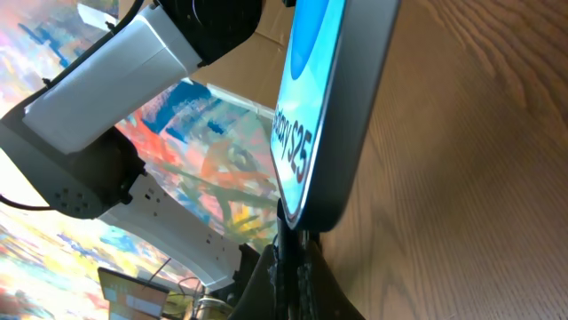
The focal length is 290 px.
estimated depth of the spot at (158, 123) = 0.998 m
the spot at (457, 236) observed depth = 0.279 m
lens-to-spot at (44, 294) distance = 2.252 m
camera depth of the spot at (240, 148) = 1.045 m
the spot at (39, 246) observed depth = 1.731 m
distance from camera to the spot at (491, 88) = 0.304 m
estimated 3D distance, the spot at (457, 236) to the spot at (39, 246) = 2.238 m
